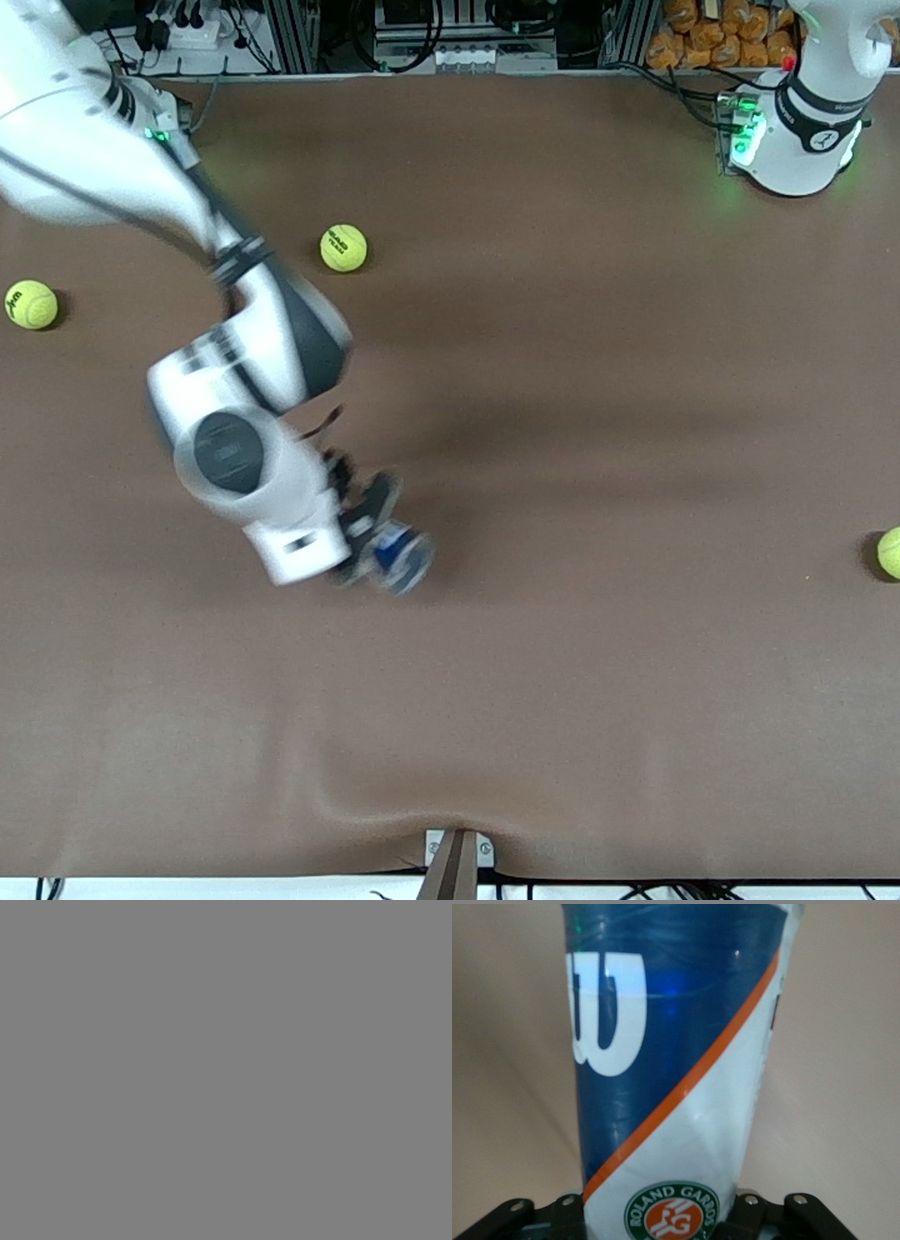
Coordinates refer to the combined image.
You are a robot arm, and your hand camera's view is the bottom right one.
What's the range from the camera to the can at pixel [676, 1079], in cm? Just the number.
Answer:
7
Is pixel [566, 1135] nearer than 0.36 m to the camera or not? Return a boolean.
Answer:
True
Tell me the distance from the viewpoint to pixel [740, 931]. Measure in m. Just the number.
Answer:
0.07
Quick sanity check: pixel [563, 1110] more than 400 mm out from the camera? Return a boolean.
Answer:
False
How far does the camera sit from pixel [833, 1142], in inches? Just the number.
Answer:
9
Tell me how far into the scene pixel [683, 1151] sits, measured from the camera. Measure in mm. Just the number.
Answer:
79
